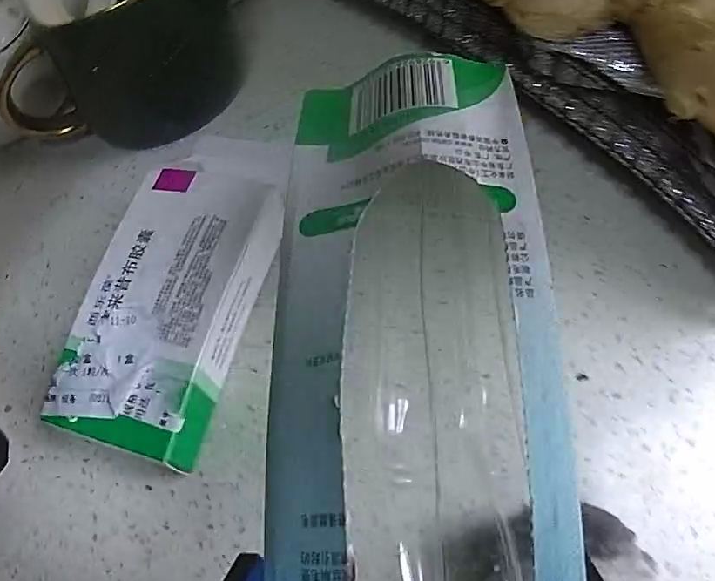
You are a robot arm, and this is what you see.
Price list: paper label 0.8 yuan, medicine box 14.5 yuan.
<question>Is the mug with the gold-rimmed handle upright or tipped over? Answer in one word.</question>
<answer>Upright</answer>
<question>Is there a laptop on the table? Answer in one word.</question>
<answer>No</answer>
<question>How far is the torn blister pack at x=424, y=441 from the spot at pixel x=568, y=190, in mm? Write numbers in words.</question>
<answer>One hundred seventy-three millimetres</answer>
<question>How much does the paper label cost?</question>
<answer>0.8 yuan</answer>
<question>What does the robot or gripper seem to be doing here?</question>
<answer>It seems to be handling a package with a clear plastic front above a speckled tabletop.</answer>
